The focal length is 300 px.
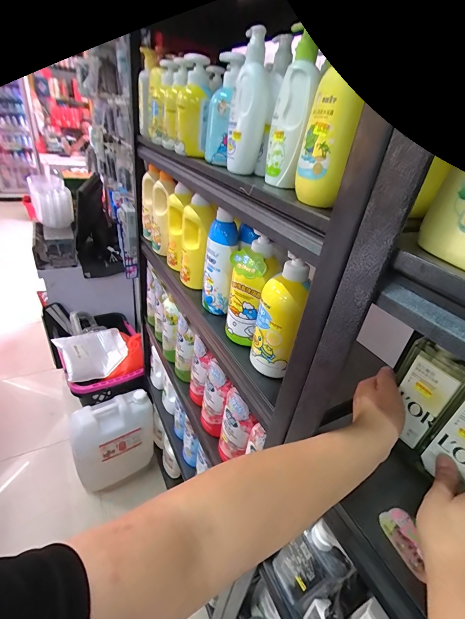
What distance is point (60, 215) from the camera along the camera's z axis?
1824 mm

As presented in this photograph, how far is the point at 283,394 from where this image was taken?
1.428 feet

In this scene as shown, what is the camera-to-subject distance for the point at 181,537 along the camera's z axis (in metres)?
0.25

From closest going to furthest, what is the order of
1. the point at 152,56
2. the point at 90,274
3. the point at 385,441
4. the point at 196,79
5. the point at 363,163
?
the point at 363,163 → the point at 385,441 → the point at 196,79 → the point at 152,56 → the point at 90,274

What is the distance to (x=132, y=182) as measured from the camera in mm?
1116

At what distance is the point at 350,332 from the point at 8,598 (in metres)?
0.33

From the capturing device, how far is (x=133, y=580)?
21.9 centimetres

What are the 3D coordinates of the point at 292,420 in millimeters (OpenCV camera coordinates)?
(83, 155, 426)

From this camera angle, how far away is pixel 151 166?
0.96 meters

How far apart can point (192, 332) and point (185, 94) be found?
0.56 meters

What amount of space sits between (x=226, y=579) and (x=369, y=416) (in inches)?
9.57

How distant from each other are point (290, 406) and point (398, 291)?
0.23 meters

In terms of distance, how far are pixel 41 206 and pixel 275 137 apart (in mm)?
1772

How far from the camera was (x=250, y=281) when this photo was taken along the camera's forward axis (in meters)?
0.54

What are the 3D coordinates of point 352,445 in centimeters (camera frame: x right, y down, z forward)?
(14.3, 16.3, 36.3)

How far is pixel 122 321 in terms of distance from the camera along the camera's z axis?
66.99 inches

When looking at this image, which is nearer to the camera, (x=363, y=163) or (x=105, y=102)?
(x=363, y=163)

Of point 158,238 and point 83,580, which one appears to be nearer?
point 83,580

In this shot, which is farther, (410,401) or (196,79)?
(196,79)

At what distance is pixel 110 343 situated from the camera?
1.68 m

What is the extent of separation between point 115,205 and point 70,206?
0.66 m

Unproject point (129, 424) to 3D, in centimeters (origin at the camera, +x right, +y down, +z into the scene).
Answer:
(-46.1, 51.9, 136.8)

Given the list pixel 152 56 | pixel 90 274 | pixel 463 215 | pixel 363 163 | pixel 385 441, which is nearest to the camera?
pixel 463 215
